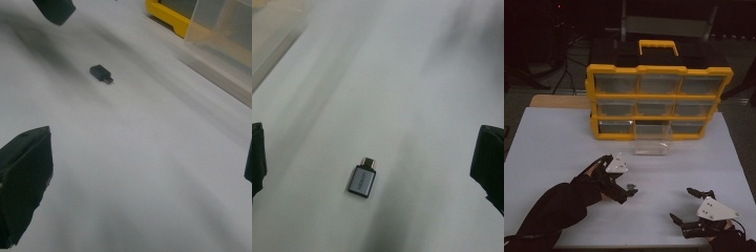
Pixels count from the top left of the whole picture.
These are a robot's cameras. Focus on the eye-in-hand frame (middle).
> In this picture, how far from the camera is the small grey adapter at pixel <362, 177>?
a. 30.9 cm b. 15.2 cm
b. 15.2 cm
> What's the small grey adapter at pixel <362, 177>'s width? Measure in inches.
0.5 in.
